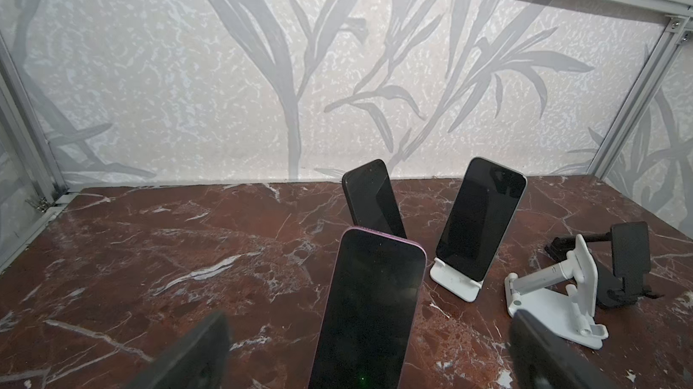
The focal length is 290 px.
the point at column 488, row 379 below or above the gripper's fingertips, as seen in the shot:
below
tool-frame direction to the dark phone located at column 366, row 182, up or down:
down
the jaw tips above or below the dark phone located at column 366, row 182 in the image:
below
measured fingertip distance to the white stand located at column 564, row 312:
0.41 m
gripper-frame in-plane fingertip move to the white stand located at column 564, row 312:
right: 0.26 m / down: 0.25 m
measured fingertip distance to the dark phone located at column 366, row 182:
0.24 m
